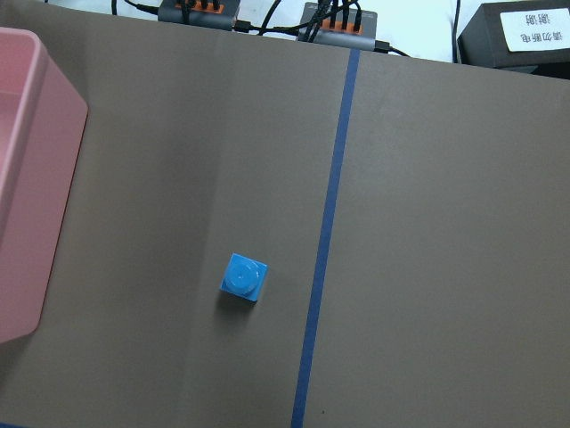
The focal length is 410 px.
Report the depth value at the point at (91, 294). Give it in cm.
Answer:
Around 37.0 centimetres
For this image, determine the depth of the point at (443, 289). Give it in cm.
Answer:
Around 37.4 centimetres
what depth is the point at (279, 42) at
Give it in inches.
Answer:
Around 16.5 inches
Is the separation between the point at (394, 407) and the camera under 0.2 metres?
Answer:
No
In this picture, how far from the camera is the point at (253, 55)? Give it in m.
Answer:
Around 0.416 metres
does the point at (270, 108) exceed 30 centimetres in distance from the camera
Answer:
Yes
